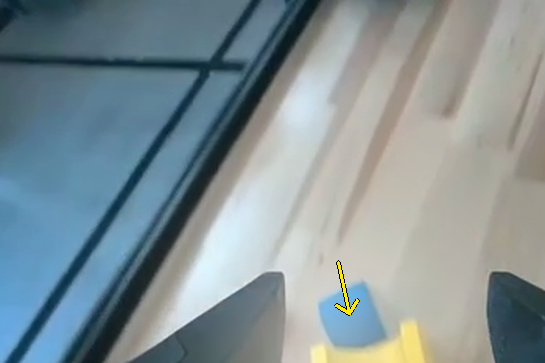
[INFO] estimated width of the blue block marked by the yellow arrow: 3.3 centimeters
